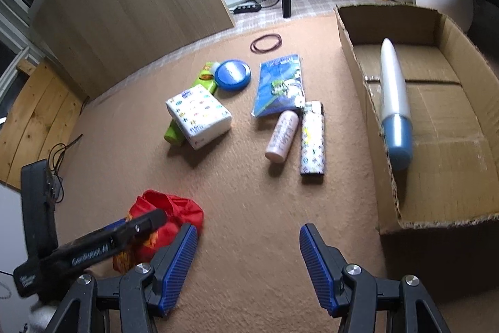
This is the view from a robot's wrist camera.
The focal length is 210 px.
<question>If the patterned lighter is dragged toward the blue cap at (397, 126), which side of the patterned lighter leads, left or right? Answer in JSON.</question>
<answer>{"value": "right"}</answer>
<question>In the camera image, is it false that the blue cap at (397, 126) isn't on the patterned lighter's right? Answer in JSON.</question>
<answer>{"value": "yes"}</answer>
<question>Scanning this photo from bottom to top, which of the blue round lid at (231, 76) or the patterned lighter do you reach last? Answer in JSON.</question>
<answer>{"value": "the blue round lid"}</answer>
